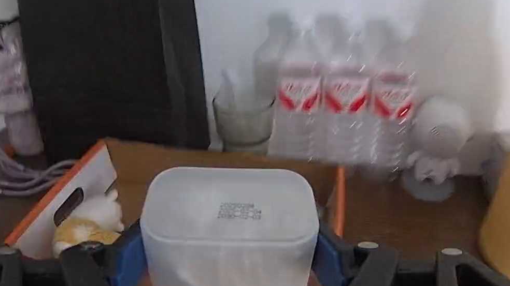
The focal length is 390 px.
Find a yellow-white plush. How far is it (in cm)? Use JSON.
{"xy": [89, 224], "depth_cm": 39.1}
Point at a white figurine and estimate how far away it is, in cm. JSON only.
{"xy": [436, 146], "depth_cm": 43.5}
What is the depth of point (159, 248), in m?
0.110
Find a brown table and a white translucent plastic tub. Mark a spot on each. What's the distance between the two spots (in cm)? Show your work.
Brown table: at (410, 229), depth ≈ 42.3 cm
White translucent plastic tub: at (231, 229), depth ≈ 11.1 cm
Offset across the image ≈ 23.6 cm
Depth offset = 42.3 - 11.1 = 31.2 cm
Distance = √(offset across the image² + depth offset²) = √(23.6² + 31.2²) = 39.1 cm
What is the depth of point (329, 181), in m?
0.442
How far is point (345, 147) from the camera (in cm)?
49.2
